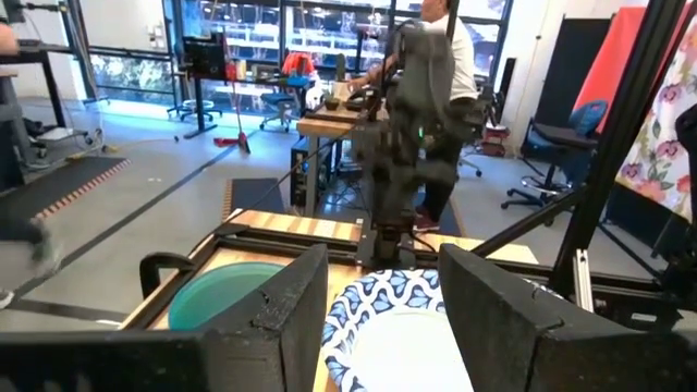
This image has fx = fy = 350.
For this image, determine the depth of the point at (496, 150). I need it in m.
5.11
Estimate, in the real 3D scene, the distance from the point at (496, 150) to the point at (630, 281). I need it in m.
4.68
How much farther away does the point at (673, 221) sit than the point at (632, 76)? I need it in m.
2.17
Given 2 meters, is the point at (630, 281) nearer the camera than that?
Yes
If you stretched a string from the point at (632, 76) straight to the point at (163, 217), how long would it be? I need it in m.
2.84
